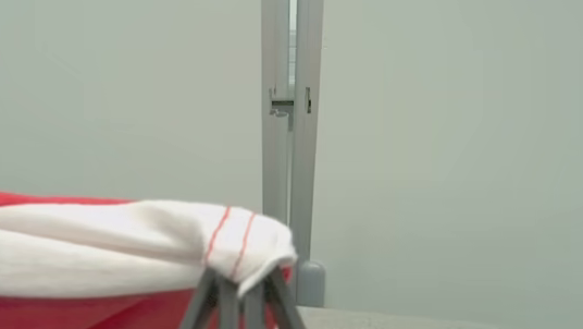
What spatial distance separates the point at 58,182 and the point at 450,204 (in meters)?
0.557

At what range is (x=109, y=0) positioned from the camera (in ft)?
2.273

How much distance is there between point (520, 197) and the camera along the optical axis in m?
0.735

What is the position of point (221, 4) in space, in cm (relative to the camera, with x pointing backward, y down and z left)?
(-68.9, -19.5, 8.8)

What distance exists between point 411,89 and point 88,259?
2.078 ft

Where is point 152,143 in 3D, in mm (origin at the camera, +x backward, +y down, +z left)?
(-742, -29, 193)

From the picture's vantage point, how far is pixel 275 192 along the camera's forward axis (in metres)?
0.756

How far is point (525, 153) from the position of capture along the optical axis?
2.356 ft

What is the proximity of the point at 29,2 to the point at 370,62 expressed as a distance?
44.9 cm

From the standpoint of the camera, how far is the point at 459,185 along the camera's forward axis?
0.737m

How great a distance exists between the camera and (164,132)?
737mm

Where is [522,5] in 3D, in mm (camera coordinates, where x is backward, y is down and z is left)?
(-674, -178, -262)

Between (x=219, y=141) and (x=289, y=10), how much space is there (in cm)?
18.8

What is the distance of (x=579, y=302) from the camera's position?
76.8 centimetres

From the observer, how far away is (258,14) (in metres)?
0.691

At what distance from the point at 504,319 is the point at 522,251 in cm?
10.7

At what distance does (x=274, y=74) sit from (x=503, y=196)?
1.102 feet

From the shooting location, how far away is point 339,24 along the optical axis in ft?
2.278
